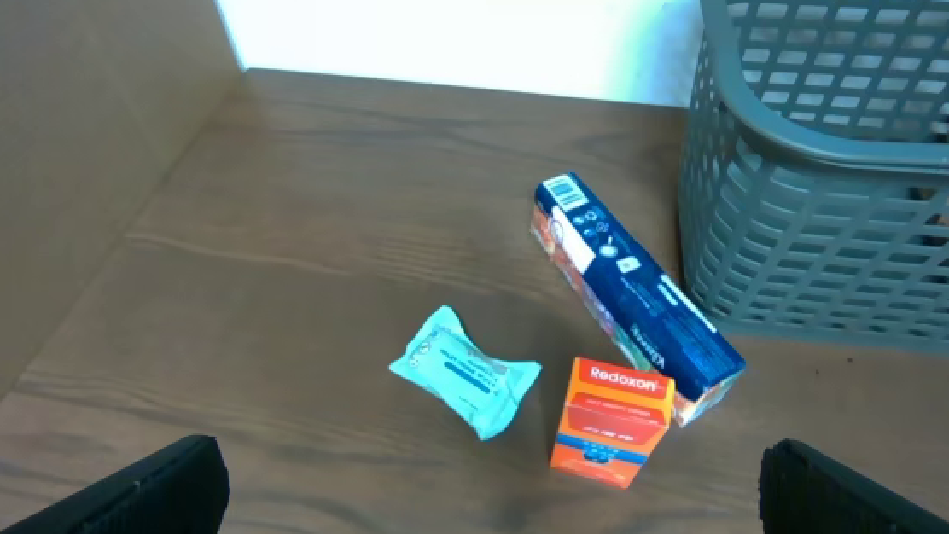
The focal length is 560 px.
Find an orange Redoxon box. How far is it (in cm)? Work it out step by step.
Location: (615, 417)
Endpoints: (562, 412), (662, 436)
Apparent size = sqrt((662 - 562)**2 + (436 - 412)**2) = 103 px
True size ~ 6.7 cm
Distance = focal length * true size / apparent size = 560 * 6.7 / 103 = 36.4 cm
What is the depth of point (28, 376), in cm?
54.4
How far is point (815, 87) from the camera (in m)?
0.570
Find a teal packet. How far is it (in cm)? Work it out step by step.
Location: (461, 369)
Endpoints: (418, 331), (518, 408)
Apparent size = sqrt((518 - 418)**2 + (408 - 331)**2) = 126 px
True size ~ 12.0 cm
Distance = focal length * true size / apparent size = 560 * 12.0 / 126 = 53.3 cm
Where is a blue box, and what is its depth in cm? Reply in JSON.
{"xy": [634, 296], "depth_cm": 49.8}
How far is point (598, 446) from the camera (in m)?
0.415
